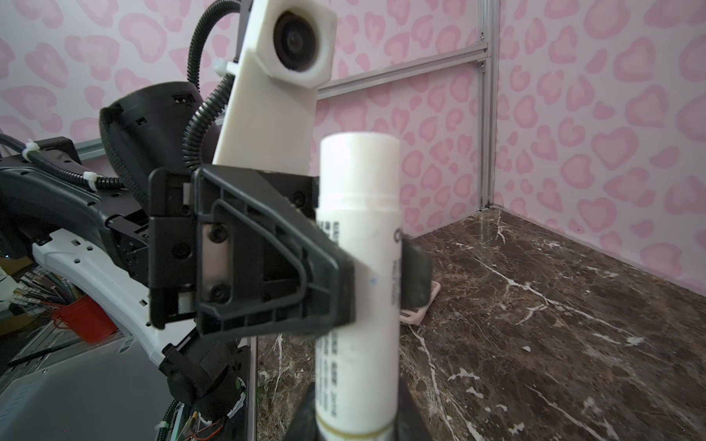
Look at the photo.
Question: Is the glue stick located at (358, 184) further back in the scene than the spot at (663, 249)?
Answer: No

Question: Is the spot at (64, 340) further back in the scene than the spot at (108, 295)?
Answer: Yes

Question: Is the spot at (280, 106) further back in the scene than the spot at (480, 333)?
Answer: No

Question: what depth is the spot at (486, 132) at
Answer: Approximately 74.2 centimeters

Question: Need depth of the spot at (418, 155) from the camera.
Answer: Approximately 73.6 centimeters

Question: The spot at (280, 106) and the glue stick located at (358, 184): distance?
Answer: Approximately 8.8 centimeters

